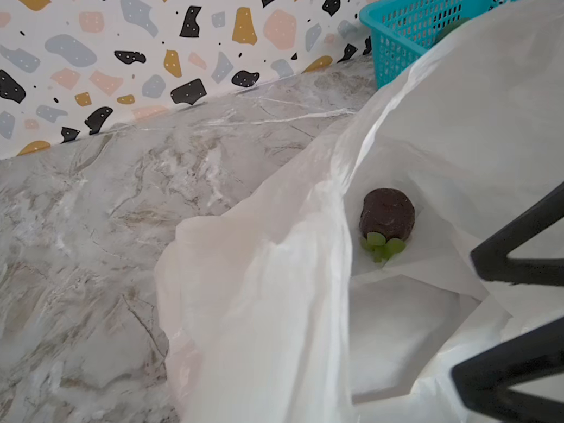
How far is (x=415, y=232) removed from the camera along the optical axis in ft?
1.40

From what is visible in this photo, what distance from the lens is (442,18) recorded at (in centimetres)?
63.0

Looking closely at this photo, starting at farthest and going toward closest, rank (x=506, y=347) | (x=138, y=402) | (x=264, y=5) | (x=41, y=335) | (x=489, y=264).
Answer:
(x=264, y=5)
(x=41, y=335)
(x=138, y=402)
(x=489, y=264)
(x=506, y=347)

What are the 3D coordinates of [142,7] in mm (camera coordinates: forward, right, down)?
(531, -193, -256)

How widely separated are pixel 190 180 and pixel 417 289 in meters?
0.31

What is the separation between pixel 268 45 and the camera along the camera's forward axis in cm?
64.0

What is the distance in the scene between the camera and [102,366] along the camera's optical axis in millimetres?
338

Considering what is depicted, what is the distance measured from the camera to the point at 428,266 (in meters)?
0.40

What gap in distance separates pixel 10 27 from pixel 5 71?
0.184 ft

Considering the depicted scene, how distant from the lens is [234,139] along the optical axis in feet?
1.81

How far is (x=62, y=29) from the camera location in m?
0.50

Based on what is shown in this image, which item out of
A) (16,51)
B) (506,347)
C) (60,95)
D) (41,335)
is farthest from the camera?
(60,95)

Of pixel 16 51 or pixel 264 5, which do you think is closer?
pixel 16 51

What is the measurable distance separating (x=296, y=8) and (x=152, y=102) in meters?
0.27

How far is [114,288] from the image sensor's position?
1.293ft

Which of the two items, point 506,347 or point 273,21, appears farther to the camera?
point 273,21

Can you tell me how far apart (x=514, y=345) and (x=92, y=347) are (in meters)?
0.37

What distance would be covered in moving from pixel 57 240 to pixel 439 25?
638 millimetres

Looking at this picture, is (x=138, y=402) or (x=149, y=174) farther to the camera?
(x=149, y=174)

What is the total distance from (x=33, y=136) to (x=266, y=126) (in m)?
0.36

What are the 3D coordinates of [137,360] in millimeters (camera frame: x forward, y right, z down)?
(342, -144, 139)

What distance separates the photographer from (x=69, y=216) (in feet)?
1.53

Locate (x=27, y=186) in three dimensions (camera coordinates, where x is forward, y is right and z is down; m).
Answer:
(0.503, -0.356, -0.031)
